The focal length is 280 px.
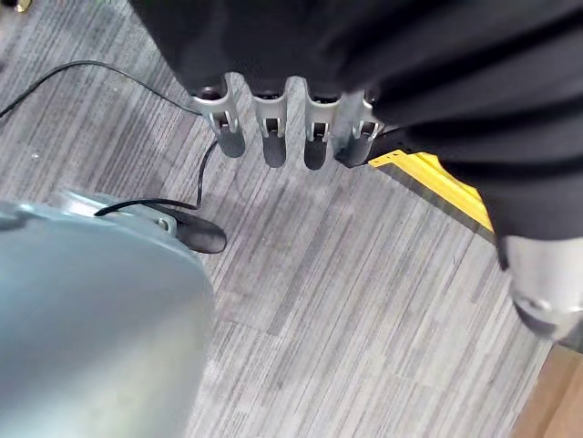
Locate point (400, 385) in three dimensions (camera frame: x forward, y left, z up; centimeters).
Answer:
(82.4, -29.3, -43.1)

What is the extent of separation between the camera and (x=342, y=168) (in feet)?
2.170

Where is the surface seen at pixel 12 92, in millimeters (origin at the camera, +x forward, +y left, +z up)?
(483, 494, 247)

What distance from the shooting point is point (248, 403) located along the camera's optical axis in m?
0.682

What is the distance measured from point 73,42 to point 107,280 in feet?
1.909

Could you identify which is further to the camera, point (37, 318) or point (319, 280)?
point (319, 280)

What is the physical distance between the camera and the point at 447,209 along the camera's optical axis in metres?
0.776

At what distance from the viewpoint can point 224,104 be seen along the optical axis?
11.8 centimetres

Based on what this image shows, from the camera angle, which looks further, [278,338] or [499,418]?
[499,418]

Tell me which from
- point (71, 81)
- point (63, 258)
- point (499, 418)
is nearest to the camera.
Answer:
point (63, 258)

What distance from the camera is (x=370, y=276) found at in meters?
0.732

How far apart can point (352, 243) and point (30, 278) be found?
2.057ft

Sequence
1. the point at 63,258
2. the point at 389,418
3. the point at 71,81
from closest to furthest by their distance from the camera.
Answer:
the point at 63,258 < the point at 71,81 < the point at 389,418

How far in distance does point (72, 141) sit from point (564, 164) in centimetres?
66.8

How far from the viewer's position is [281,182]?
625mm

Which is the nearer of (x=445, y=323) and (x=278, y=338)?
(x=278, y=338)

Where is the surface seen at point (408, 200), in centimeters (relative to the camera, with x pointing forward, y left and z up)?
(73.1, -28.2, 9.1)

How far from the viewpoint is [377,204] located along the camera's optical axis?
706 millimetres

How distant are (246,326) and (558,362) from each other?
1.061m

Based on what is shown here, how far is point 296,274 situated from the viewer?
2.196 ft

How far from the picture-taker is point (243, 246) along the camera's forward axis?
62.1 centimetres

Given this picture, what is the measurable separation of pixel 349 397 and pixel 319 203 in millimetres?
529

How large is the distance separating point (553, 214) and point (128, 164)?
0.626 metres
